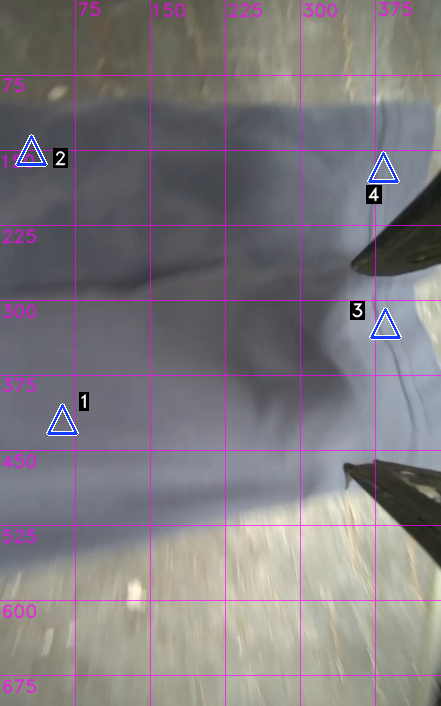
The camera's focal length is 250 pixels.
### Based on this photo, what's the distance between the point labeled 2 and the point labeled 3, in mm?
Approx. 181 millimetres

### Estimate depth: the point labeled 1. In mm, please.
Approx. 120 millimetres

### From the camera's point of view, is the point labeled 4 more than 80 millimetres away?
Yes

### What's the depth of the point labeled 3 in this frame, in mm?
Approx. 143 millimetres

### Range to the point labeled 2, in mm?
Approx. 105 millimetres

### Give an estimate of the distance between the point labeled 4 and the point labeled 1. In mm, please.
Approx. 201 millimetres

